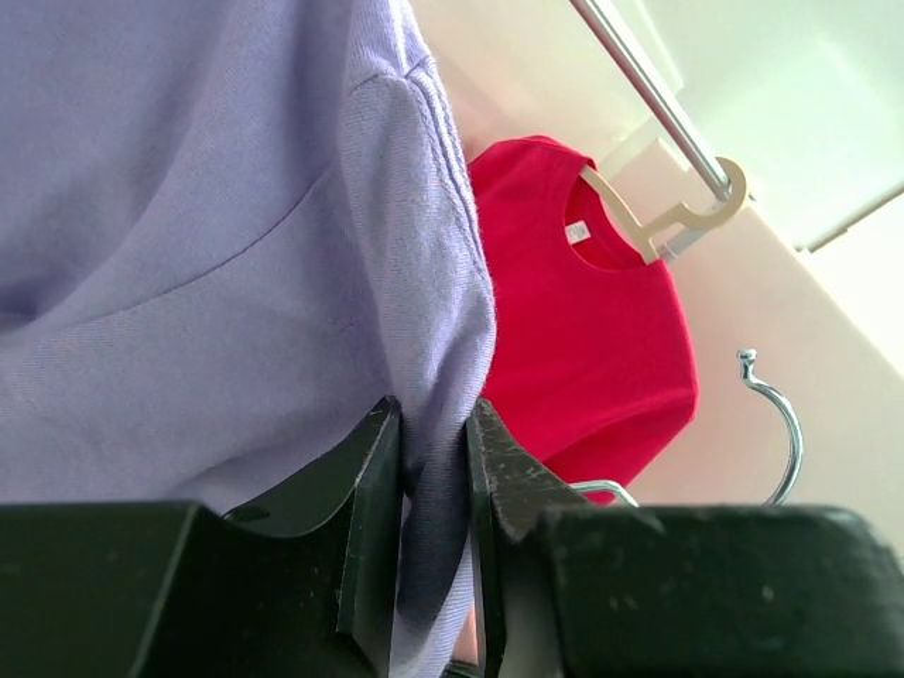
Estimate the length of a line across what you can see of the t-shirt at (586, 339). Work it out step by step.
Physical size ≈ 38.7 cm
Endpoints: (576, 153), (595, 477)
Size in pixels = sqrt((595 - 576)^2 + (477 - 153)^2) = 325 px
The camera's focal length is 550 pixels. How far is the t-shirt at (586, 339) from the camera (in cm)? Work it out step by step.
Depth = focal length * physical size / size in pixels = 550 * 38.7 / 325 = 65.5 cm
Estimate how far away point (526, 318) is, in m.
0.694
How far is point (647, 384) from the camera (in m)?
0.592
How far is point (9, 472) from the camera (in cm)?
16.7
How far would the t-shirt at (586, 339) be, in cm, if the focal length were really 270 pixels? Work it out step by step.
Depth = focal length * physical size / size in pixels = 270 * 38.7 / 325 = 32.2 cm
